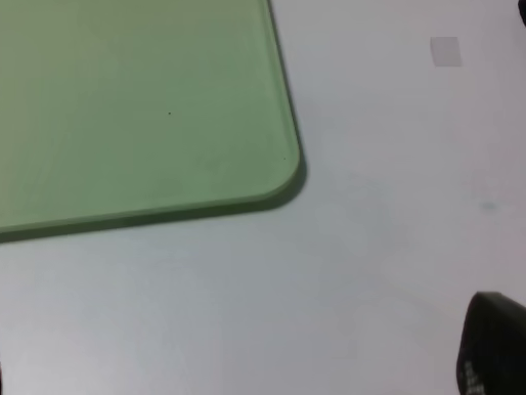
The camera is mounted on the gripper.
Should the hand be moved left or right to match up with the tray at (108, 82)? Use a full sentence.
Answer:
To bring the tool in line with the tray at (108, 82), nudge it left.
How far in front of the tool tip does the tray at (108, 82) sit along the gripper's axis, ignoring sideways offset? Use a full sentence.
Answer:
The remaining forward travel before the fingers are even with the tray at (108, 82) is 34.7 cm.
